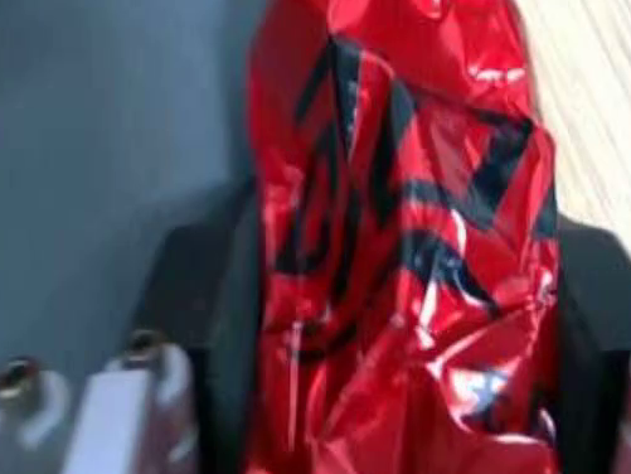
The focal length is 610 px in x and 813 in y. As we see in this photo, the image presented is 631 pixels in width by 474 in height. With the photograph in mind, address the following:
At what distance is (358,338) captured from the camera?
95 mm

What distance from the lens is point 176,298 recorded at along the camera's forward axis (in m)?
0.097

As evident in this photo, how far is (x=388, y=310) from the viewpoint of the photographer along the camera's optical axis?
9.2 centimetres

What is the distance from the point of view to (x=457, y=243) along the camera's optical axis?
0.096m

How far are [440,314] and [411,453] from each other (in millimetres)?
16

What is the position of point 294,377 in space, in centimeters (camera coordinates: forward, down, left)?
(9.9, 1.7, 0.3)

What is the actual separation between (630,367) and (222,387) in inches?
2.31

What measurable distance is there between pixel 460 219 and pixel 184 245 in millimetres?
47

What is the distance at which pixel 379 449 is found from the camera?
89 millimetres

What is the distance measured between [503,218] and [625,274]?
22 mm

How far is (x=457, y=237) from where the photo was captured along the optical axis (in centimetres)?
9.6

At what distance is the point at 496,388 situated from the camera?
9.1 cm

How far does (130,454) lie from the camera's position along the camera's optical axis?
70 millimetres

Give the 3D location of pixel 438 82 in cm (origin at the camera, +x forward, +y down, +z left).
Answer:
(10.2, -2.0, -2.1)

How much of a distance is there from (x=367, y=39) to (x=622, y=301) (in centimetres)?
5.2

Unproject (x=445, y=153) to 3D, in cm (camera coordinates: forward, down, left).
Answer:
(9.8, -1.0, -2.1)

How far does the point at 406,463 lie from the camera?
0.290ft
